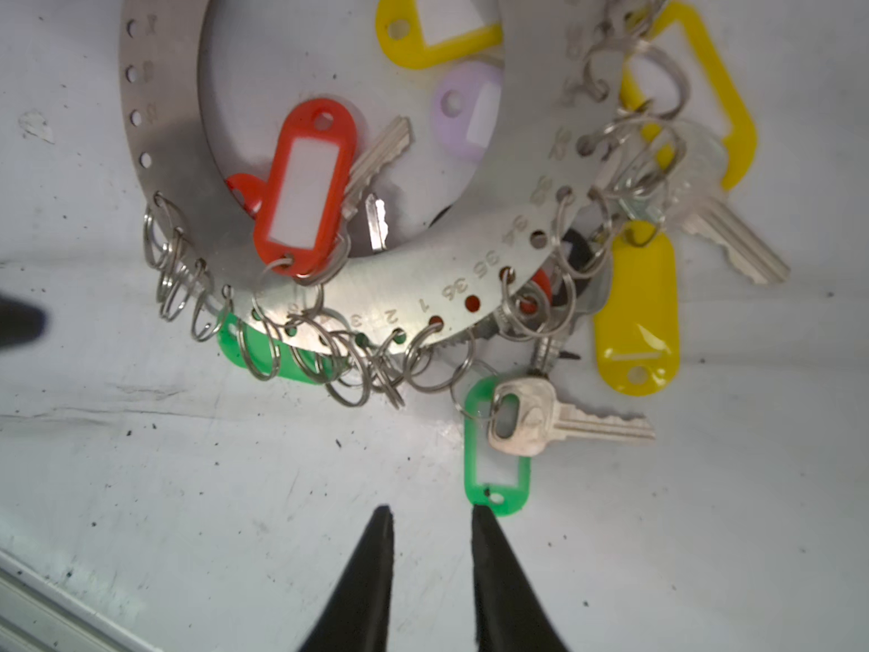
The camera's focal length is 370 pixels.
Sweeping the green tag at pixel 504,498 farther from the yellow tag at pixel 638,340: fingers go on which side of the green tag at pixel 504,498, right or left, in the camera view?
right

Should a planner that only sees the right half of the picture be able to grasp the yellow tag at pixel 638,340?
yes

